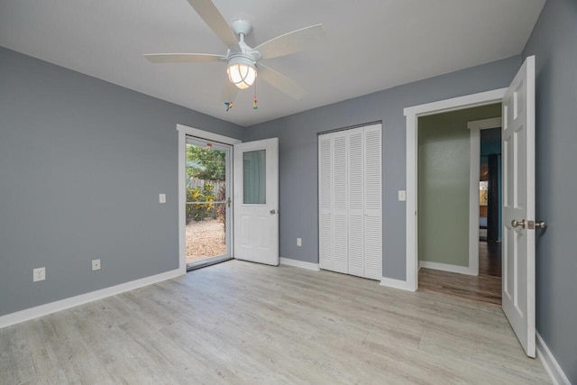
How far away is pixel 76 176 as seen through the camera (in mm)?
2410

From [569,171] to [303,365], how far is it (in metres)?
1.95

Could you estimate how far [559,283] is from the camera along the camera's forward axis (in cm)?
139

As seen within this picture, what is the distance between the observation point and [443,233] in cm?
353

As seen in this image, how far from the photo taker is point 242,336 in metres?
1.85

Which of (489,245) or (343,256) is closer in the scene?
(343,256)

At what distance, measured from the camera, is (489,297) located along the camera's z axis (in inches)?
97.8

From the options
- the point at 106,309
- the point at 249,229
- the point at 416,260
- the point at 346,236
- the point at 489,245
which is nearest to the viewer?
the point at 106,309

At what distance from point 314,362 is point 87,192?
2.74 meters

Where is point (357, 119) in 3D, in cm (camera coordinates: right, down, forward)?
(93, -98, 312)

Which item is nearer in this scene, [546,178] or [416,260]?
[546,178]

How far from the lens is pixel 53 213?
2268mm

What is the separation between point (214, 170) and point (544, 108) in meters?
3.99

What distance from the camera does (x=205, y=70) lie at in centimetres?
238

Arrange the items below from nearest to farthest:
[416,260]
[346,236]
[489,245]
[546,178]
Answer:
[546,178], [416,260], [346,236], [489,245]

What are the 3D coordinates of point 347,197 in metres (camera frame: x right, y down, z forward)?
(0.82, 0.06, 3.24)

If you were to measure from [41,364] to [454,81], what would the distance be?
4242mm

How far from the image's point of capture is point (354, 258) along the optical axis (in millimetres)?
3184

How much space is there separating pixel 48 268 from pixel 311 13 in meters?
3.22

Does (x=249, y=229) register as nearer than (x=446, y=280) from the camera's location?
No

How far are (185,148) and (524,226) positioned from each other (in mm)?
3665

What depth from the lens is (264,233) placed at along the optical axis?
3.79 meters

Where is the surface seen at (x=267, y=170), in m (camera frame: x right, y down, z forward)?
(-0.35, -0.35, 3.80)
